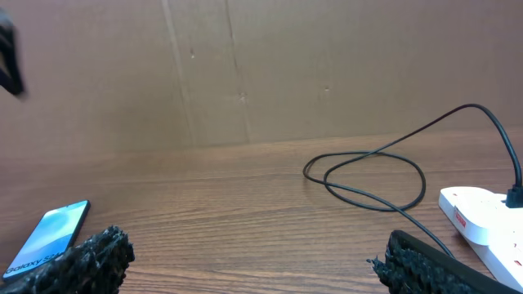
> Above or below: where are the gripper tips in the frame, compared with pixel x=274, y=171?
below
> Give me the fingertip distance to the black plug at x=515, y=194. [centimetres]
31.4
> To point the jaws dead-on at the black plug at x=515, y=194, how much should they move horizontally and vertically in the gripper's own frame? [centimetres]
26.0 to the right; 8.6 down
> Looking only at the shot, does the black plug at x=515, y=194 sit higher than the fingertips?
yes
